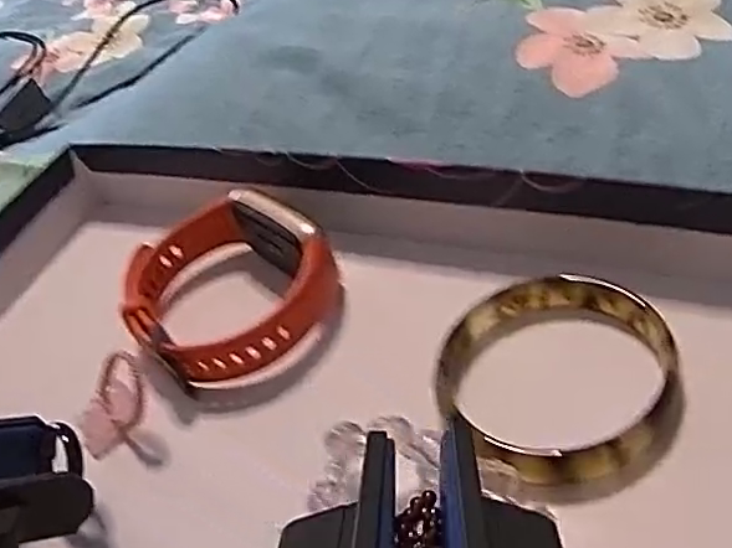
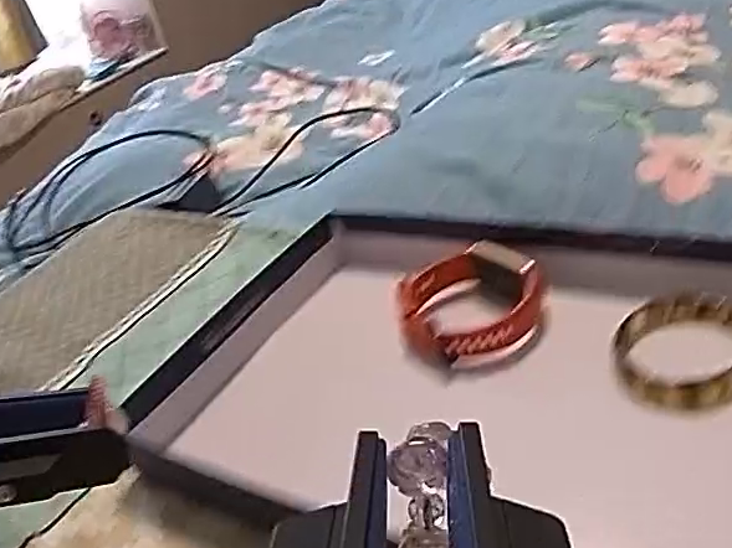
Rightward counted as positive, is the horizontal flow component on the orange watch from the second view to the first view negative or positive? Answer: negative
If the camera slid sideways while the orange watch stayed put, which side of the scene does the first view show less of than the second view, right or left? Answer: left
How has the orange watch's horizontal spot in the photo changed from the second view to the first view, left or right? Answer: left
